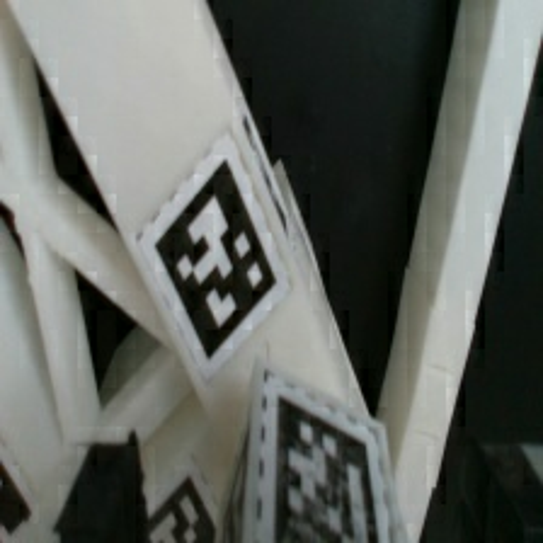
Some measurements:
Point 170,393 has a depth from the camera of 105 millimetres.
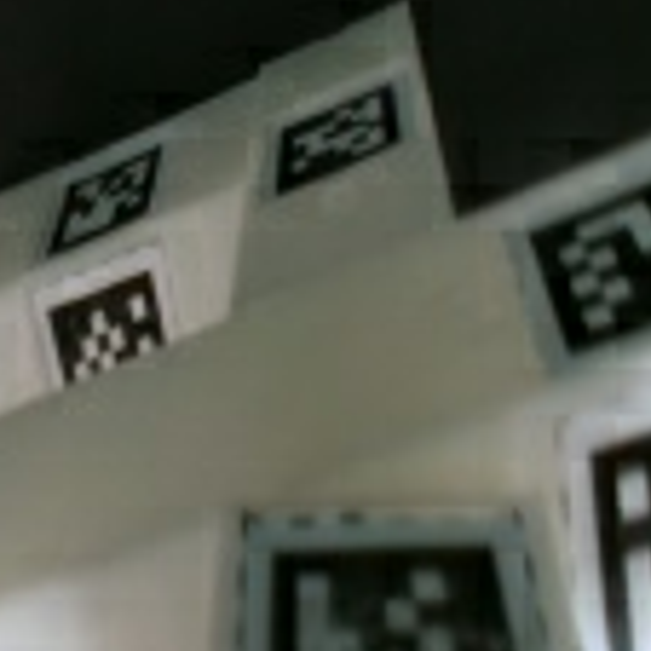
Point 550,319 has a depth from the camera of 99 millimetres.
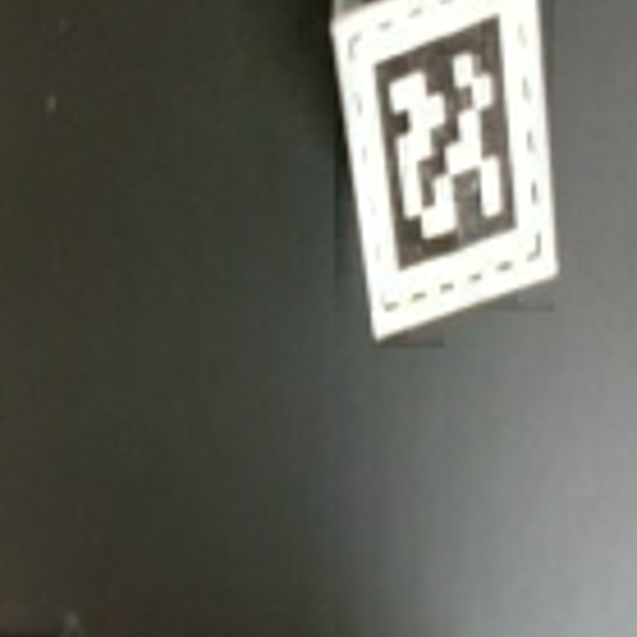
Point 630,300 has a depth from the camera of 149 millimetres.
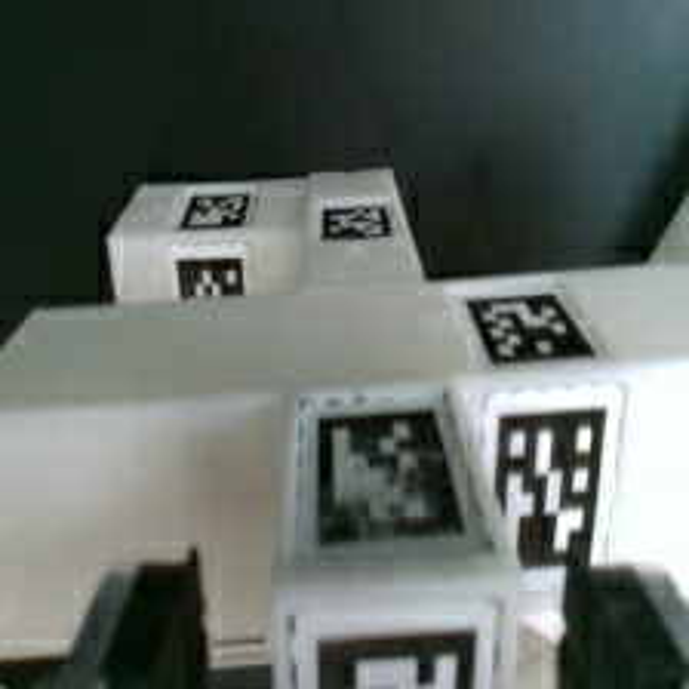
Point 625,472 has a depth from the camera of 95 millimetres.
